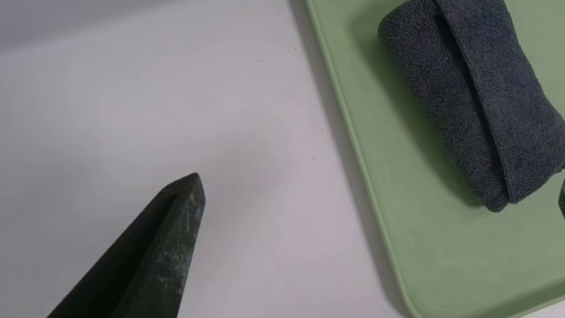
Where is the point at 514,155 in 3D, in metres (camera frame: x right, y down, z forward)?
(0.115, -0.002, 0.226)

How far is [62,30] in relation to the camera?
277mm

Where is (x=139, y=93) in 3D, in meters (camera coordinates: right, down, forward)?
(-0.075, -0.034, 0.273)

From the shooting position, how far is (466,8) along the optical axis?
9.04 inches

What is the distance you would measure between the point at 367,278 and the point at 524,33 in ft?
0.562

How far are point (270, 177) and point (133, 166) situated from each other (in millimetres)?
72

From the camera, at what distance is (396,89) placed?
0.272m

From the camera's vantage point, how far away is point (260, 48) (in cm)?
27.7

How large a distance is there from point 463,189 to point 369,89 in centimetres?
7.8

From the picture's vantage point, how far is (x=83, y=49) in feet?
0.906

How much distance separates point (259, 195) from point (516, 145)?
136mm

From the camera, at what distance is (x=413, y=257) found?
260mm

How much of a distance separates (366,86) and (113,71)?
13.7 cm

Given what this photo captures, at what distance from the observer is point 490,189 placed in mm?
239

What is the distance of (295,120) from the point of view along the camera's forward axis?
272 mm

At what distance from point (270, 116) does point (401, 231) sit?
9.7cm

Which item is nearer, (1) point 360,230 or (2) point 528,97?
(2) point 528,97

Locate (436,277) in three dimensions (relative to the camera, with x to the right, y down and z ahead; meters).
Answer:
(0.087, 0.066, 0.259)

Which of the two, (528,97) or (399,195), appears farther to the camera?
(399,195)

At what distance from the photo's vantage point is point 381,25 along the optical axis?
0.251 metres

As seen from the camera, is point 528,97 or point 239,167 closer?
point 528,97
